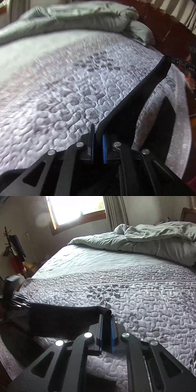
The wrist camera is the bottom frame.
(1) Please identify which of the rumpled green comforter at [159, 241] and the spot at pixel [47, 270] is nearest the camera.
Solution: The rumpled green comforter at [159, 241] sits closer.
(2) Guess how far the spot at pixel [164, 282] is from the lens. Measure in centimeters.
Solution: Roughly 32.9 cm from the viewpoint.
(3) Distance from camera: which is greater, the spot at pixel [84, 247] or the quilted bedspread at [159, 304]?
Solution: The spot at pixel [84, 247] sits farther back.
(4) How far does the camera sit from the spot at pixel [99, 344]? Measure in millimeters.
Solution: Looks like 73 mm.
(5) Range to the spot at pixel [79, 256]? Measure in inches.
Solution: The spot at pixel [79, 256] sits about 35.8 in away.
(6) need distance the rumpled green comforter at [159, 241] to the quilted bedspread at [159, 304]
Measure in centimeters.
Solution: It comes to 45.8 cm.
